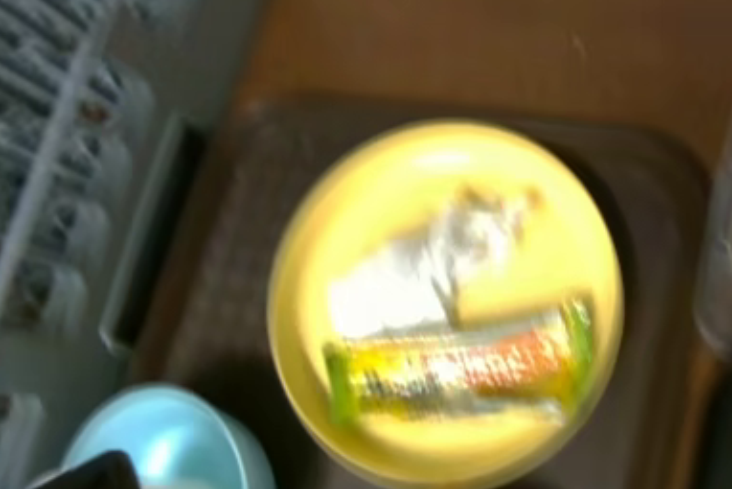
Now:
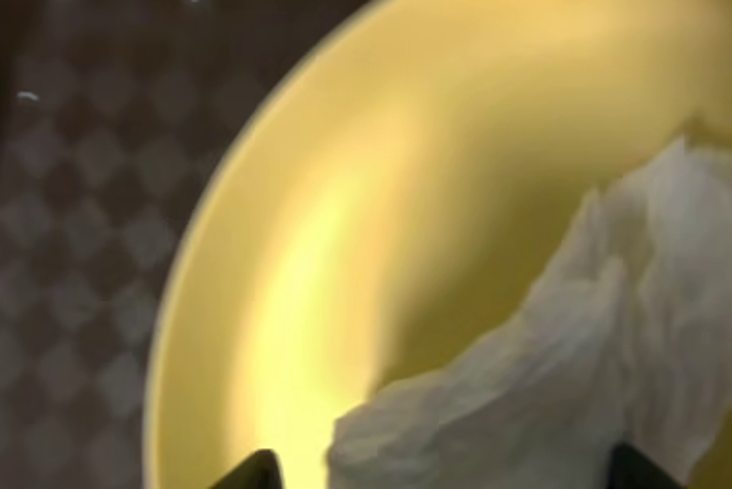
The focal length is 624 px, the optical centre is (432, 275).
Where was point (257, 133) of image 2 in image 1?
[324, 188]
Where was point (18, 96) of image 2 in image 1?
[238, 173]
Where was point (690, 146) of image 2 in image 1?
[470, 202]
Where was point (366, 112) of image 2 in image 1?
[361, 184]
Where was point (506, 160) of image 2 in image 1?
[408, 203]
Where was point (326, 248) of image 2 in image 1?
[343, 230]
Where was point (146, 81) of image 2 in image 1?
[288, 170]
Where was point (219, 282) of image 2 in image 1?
[305, 238]
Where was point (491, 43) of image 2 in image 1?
[404, 163]
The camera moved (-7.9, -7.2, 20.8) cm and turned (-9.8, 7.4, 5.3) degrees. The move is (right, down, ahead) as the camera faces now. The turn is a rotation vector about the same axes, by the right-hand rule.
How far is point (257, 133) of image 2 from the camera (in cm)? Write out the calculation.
Same point in image 1: (324, 188)
Lens distortion: small
Without the rotation = (324, 188) rotated by (9.8, -7.4, -5.3) degrees = (219, 86)
Shift in y = 86 − 133 = -47 px
Pixels from centre = 86 − 275 = -189 px
Depth = (focal length × move down − pixels from centre × move ahead) ÷ shift = (624 × (-7.2) − (-189) × 20.8) ÷ (-47) = (-4492.8 − (-3931.2)) ÷ (-47) = -561.6 ÷ (-47) = 11.9 cm
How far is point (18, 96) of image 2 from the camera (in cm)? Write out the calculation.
Same point in image 1: (238, 173)
Lens distortion: small
Without the rotation = (238, 173) rotated by (9.8, -7.4, -5.3) degrees = (120, 75)
Shift in x = 120 − 18 = 102 px
Pixels from centre = 120 − 432 = -312 px
Depth = (focal length × move right − pixels from centre × move ahead) ÷ shift = (624 × (-7.9) − (-312) × 20.8) ÷ 102 = (-4929.6 − (-6489.6)) ÷ 102 = 1560 ÷ 102 = 15.3 cm
